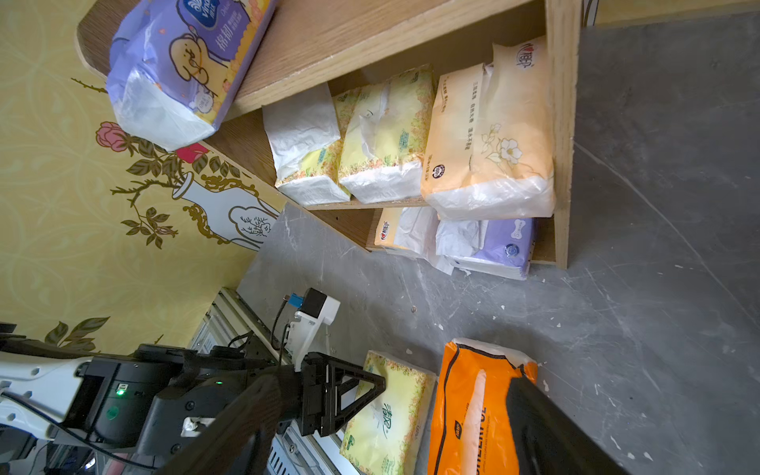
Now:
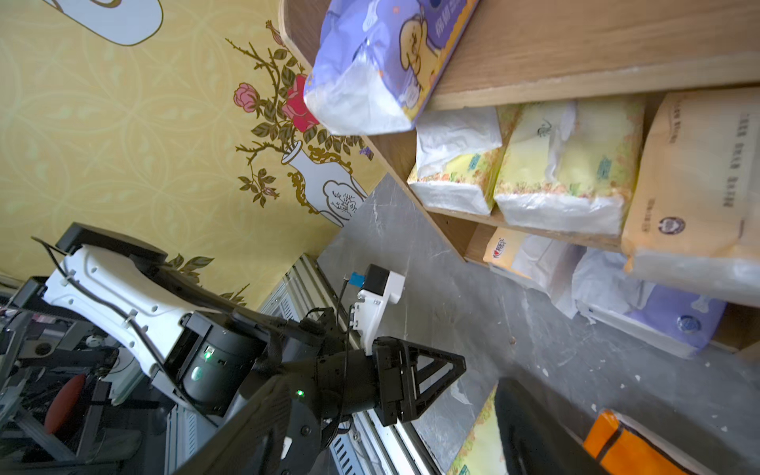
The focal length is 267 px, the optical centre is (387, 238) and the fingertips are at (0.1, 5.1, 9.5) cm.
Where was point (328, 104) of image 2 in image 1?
[128, 120]
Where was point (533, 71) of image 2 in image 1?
[289, 68]
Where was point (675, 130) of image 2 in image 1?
[445, 102]
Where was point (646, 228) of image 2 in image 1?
[427, 177]
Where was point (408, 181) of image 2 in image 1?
[276, 185]
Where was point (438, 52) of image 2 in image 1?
[227, 63]
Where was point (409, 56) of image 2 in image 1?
[188, 69]
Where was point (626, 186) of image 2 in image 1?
[420, 150]
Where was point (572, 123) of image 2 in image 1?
[383, 109]
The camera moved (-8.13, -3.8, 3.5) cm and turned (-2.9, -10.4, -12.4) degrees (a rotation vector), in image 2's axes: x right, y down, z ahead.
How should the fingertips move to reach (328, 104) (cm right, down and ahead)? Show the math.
Match in image 1: (128, 120)
Lens distortion: small
Without the rotation = (128, 120) rotated by (2.9, 10.4, 12.4) degrees = (231, 78)
Disparity in x = 231 - 328 = -97 px
Pixels from centre = 231 - 387 = -156 px
Depth = (focal length * move right - pixels from centre * move ahead) / disparity = (267 * (-8.13) - (-156) * 3.5) / (-97) = (-2170.71 - (-546)) / (-97) = -1624.71 / (-97) = 16.7 cm
Right of the camera ≈ -3.7 cm
Down from the camera ≈ -7.8 cm
Offset = (right, down, depth) - fingertips = (-3.7, -7.8, 16.7) - (0.1, 5.1, 9.5) = (-3.8, -12.9, 7.2) cm
Between the fingers? no
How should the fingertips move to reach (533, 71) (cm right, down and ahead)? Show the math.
Match in image 1: (289, 68)
Lens distortion: small
Without the rotation = (289, 68) rotated by (2.9, 10.4, 12.4) degrees = (378, 43)
Disparity in x = 378 - 533 = -155 px
Pixels from centre = 378 - 387 = -9 px
Depth = (focal length * move right - pixels from centre * move ahead) / disparity = (267 * (-8.13) - (-9) * 3.5) / (-155) = (-2170.71 - (-31.5)) / (-155) = -2139.21 / (-155) = 13.8 cm
Right of the camera ≈ 7.5 cm
Down from the camera ≈ -8.1 cm
Offset = (right, down, depth) - fingertips = (7.5, -8.1, 13.8) - (0.1, 5.1, 9.5) = (7.4, -13.2, 4.3) cm
Between the fingers? no
